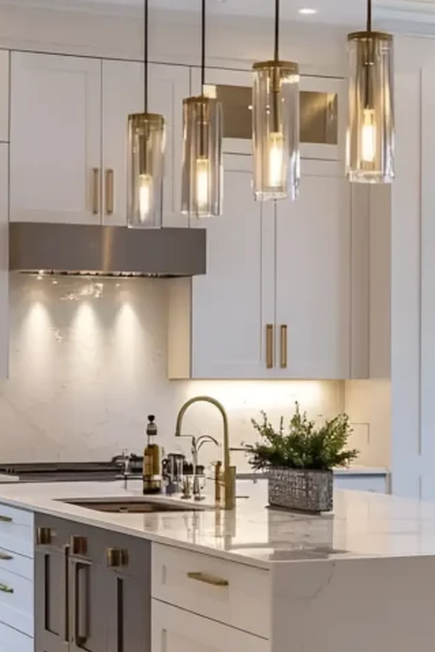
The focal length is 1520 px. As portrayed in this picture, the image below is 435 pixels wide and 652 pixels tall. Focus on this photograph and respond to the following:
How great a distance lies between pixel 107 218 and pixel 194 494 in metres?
2.04

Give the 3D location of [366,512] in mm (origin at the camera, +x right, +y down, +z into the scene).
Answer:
(458, 574, 4663)

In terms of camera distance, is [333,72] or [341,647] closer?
[341,647]

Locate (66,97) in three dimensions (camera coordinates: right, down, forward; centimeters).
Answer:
(-67, -101, 687)

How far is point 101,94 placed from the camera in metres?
6.94

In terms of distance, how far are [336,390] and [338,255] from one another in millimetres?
709

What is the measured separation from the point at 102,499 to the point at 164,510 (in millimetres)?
261

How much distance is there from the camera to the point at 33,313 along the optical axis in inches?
278

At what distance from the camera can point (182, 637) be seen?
13.0 ft

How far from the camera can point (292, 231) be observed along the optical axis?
287 inches

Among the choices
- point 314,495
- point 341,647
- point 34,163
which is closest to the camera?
point 341,647

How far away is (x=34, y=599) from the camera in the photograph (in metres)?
5.20

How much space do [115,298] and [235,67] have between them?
1.22m

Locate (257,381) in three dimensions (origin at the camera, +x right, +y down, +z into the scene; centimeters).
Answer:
(19, 27, 744)

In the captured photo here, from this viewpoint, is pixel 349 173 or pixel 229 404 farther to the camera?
pixel 229 404

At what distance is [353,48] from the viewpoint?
3865 millimetres

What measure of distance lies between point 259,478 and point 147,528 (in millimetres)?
2561

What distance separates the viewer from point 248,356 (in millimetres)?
7166

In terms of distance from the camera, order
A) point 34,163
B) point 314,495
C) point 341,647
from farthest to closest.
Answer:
point 34,163 → point 314,495 → point 341,647

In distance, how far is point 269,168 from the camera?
13.5 feet

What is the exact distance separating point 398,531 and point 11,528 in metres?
1.83

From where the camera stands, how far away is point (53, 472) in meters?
6.77
